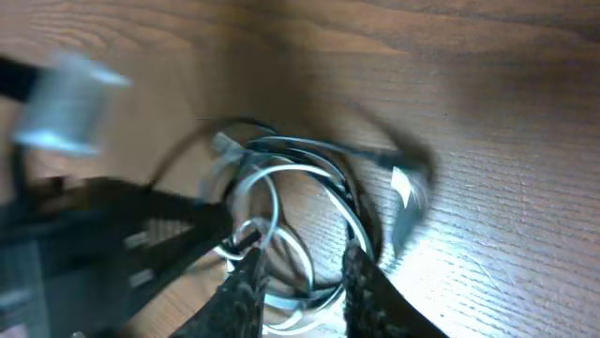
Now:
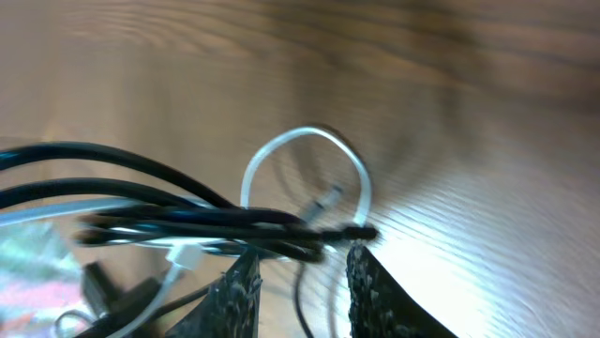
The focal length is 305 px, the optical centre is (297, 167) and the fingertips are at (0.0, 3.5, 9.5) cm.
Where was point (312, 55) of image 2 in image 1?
[249, 37]
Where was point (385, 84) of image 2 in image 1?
[328, 59]
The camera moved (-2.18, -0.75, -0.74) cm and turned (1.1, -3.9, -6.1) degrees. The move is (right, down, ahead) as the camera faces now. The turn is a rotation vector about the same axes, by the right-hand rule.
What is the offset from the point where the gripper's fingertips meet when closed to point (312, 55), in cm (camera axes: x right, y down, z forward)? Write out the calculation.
Same point in image 1: (249, 37)
Lens distortion: small
Corrected for the turn = (249, 37) rotated by (-1.1, 3.9, 6.1) degrees = (284, 42)
Disparity in x = 284 − 312 = -28 px
Pixels from centre = 284 − 297 = -13 px
Depth = (focal length × move right − pixels from centre × move ahead) / disparity = (305 × (-2.18) − (-13) × (-0.74)) / (-28) = (-664.9 − 9.62) / (-28) = -674.52 / (-28) = 24.1 cm
Right of the camera = (x − centre x) × depth / focal length = (312 − 297) × 24.1 / 305 = 1.2 cm
Down from the camera = (y − centre y) × depth / focal length = (55 − 167) × 24.1 / 305 = -8.8 cm
From the fingertips = (right, down, depth) − fingertips = (1.2, -8.8, 24.1) − (0.0, 3.5, 9.5) = (1.2, -12.3, 14.6) cm
Is that point where the fingertips would close? no
